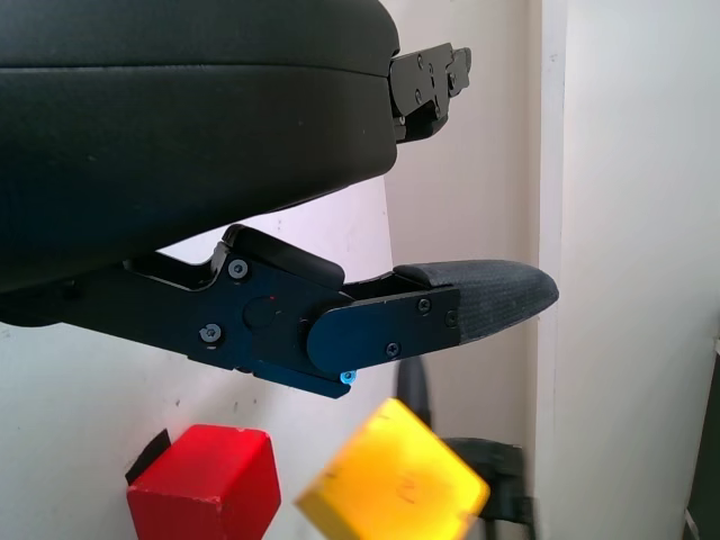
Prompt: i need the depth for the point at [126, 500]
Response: approx. 0.145 m

